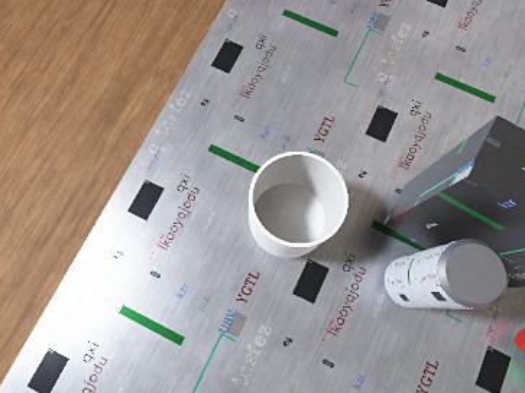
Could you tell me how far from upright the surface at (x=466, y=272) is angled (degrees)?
90
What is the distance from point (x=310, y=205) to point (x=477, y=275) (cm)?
19
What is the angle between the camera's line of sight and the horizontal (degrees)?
75
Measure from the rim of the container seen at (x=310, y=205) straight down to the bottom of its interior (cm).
9
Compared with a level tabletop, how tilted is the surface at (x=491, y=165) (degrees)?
0
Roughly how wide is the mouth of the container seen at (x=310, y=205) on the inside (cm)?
8
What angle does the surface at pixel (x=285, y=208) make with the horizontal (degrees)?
0
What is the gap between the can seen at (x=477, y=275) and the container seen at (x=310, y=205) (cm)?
7
